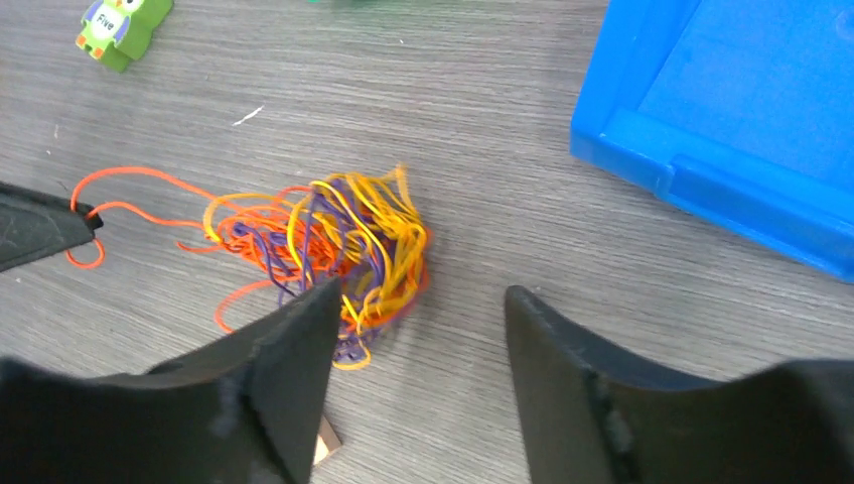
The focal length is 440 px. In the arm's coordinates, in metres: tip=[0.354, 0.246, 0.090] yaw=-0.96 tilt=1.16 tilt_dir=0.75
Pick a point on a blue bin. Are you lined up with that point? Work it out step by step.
Blue bin: at (713, 116)
Going straight down, the gripper lands at: (469, 313)
Error right in the image ≈ 0.119 m
Error up in the image ≈ 0.086 m
Image right, in the arm's axes = (cos(yaw), sin(yaw)) = (cos(-0.96), sin(-0.96)) = (0.574, -0.819)
Image up, in the arm's axes = (-sin(yaw), cos(yaw)) = (0.819, 0.574)
Move = error right × image right + error up × image up = 0.119 × (0.574, -0.819) + 0.086 × (0.819, 0.574) = (0.139, -0.048) m
Target = tip + move = (0.354, 0.246) + (0.139, -0.048) = (0.493, 0.198) m
Length of the move = √(0.139² + (-0.048)²) = 0.147 m
Lined up (within 0.02 m)? 0.147 ≥ 0.02, so no
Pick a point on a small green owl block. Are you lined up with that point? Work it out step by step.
Small green owl block: at (120, 20)
Going straight down, the gripper lands at: (469, 313)
Error right in the image ≈ -0.251 m
Error up in the image ≈ 0.219 m
Image right, in the arm's axes = (cos(yaw), sin(yaw)) = (cos(-0.96), sin(-0.96)) = (0.574, -0.819)
Image up, in the arm's axes = (-sin(yaw), cos(yaw)) = (0.819, 0.574)
Move = error right × image right + error up × image up = -0.251 × (0.574, -0.819) + 0.219 × (0.819, 0.574) = (0.035, 0.331) m
Target = tip + move = (0.354, 0.246) + (0.035, 0.331) = (0.389, 0.577) m
Length of the move = √(0.035² + 0.331²) = 0.333 m
Lined up (within 0.02 m)? 0.333 ≥ 0.02, so no
